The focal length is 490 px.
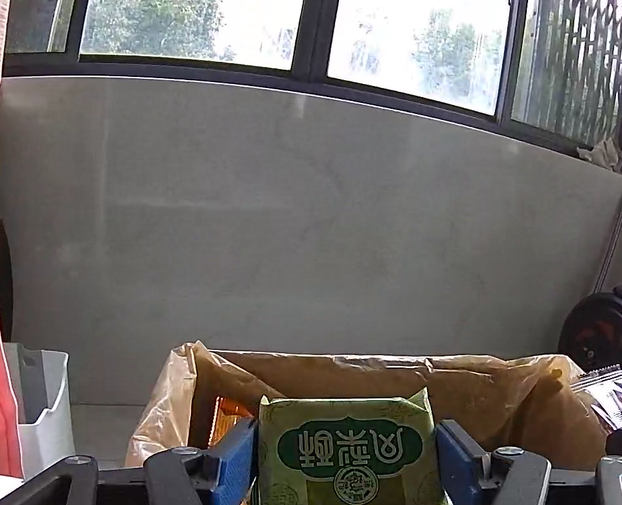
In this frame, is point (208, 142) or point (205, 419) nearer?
point (205, 419)

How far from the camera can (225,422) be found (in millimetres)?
295

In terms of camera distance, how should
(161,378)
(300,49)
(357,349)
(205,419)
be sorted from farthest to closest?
(357,349)
(300,49)
(205,419)
(161,378)

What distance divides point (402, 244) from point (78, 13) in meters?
1.248

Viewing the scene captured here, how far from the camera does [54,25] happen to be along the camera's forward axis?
48.55 inches

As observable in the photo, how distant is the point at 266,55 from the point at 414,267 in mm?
830

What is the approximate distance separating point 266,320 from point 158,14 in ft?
3.300

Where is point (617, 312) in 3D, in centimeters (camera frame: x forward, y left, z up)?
(143.8, -105.4, -18.1)

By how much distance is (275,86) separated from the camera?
1.402 m

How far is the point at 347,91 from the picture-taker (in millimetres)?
1476

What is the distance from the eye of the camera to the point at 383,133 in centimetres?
142.7

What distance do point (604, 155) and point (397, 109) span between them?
3.054ft

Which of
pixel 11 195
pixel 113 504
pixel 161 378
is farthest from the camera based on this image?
pixel 11 195

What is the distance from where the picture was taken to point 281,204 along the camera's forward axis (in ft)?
4.603

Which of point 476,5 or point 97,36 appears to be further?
point 476,5

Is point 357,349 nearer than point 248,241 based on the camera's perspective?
No

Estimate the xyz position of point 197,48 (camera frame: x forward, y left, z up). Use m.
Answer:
(1.362, 0.345, 0.623)

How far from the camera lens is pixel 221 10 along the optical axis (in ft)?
4.428

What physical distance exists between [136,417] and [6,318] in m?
0.509

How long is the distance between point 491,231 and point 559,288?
0.440m

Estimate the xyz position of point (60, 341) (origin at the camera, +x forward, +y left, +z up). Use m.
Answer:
(1.309, 0.754, -0.243)

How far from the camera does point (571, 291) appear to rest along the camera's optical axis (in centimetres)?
177.9

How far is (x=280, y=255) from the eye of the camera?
56.71 inches
